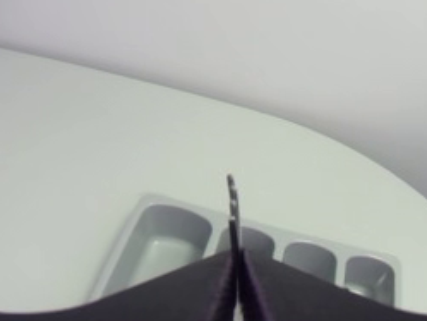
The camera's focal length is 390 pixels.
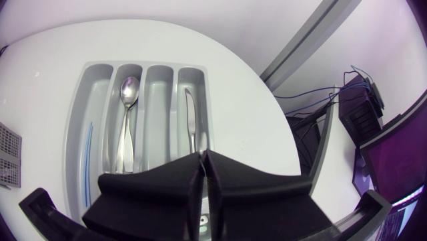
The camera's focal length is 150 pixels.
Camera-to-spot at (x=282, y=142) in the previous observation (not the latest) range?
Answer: 588 millimeters
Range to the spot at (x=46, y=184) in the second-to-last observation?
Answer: 484 millimeters
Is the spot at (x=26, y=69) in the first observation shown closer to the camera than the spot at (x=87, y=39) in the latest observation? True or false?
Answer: false
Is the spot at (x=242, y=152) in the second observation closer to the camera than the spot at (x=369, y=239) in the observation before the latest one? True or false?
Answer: true
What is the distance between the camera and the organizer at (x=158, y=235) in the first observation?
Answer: 428 millimeters
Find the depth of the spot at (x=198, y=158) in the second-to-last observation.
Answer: 547 millimeters
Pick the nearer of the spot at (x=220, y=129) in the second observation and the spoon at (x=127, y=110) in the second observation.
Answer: the spoon at (x=127, y=110) in the second observation
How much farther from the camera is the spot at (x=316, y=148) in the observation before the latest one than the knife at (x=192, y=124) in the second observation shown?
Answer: 271 millimeters
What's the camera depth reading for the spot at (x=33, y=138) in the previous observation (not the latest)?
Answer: 546 millimeters
